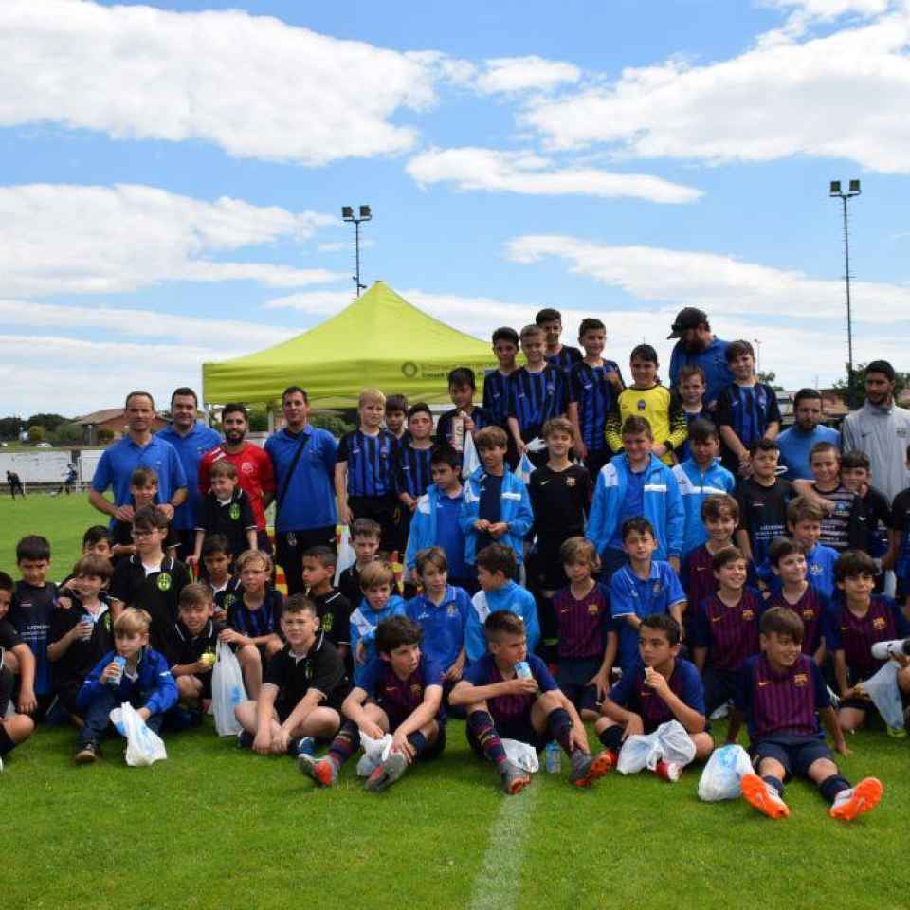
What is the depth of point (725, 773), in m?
4.863
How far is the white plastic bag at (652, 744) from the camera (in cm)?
530.5
